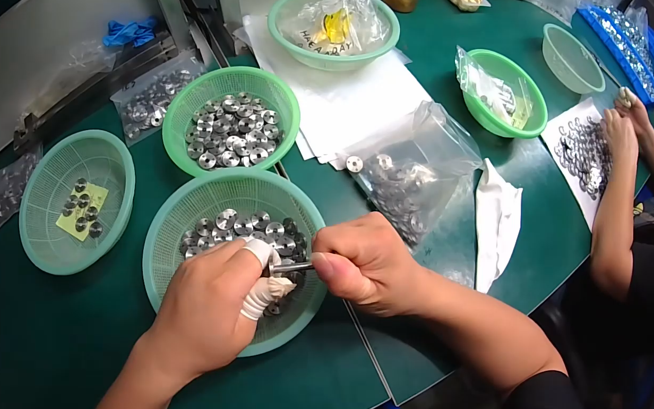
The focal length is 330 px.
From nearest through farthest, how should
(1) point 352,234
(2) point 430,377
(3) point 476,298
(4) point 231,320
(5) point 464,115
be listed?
(4) point 231,320, (1) point 352,234, (3) point 476,298, (2) point 430,377, (5) point 464,115

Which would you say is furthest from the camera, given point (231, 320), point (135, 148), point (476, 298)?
point (135, 148)

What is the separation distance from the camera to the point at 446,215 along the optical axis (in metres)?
0.409

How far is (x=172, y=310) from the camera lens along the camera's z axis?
0.688 feet

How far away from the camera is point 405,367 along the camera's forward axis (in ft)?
1.104

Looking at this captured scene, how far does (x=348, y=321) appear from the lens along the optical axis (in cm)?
35.1

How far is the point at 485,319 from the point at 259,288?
219 millimetres

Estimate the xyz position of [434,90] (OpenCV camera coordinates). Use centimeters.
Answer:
(17.2, -17.9, 47.2)

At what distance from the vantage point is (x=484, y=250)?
0.395 m

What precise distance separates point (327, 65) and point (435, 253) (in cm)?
28.8

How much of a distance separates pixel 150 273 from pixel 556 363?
47.1 centimetres

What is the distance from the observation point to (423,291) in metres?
0.270

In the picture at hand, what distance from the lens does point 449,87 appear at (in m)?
0.469

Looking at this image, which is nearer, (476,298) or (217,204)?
(476,298)

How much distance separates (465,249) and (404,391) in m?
0.193

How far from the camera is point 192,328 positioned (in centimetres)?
19.7

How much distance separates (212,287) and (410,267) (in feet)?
0.496

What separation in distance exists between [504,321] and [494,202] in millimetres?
183

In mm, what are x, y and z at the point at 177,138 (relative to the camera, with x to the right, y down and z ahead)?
(-185, -86, 372)

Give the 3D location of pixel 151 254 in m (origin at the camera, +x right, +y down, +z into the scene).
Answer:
(-0.178, 0.049, 0.295)

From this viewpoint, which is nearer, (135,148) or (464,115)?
(135,148)

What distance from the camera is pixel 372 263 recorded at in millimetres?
240
